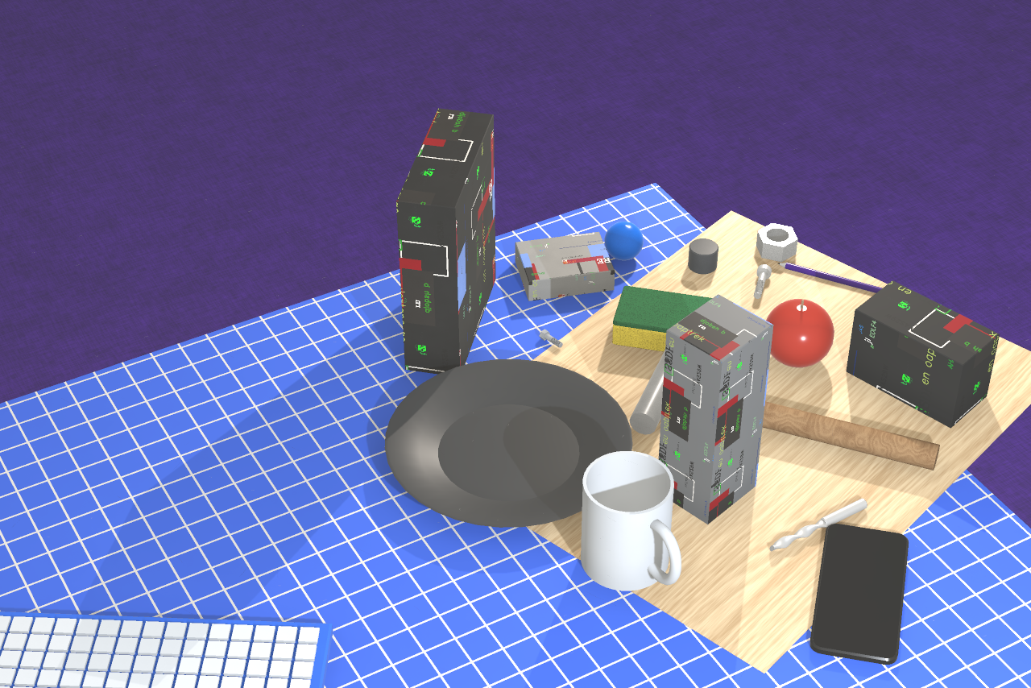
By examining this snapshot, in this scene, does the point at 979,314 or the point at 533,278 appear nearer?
the point at 533,278

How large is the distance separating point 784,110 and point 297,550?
7.387 ft

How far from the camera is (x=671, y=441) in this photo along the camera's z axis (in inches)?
66.50

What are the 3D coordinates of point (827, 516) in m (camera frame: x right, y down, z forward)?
(0.284, 0.156, 1.705)

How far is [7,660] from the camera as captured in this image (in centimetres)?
156.8

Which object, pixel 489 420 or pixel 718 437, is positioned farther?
pixel 489 420

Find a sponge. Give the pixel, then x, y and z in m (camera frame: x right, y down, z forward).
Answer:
(650, 316), at (0.136, -0.028, 1.893)

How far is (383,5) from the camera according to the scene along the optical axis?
4.04 metres

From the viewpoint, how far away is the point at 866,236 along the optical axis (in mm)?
3395

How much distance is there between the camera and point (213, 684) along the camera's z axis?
1.55m

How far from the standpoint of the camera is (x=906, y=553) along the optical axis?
1671 millimetres

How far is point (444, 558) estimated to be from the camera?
167.9 centimetres

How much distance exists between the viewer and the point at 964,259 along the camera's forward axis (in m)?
3.34

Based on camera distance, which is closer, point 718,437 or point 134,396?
point 718,437

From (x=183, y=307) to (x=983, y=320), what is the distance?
1.38 m

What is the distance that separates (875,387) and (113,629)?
77.1 cm

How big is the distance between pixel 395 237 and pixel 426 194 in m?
1.65

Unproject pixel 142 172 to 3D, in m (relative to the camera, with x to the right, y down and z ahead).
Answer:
(-0.708, -0.325, 3.558)
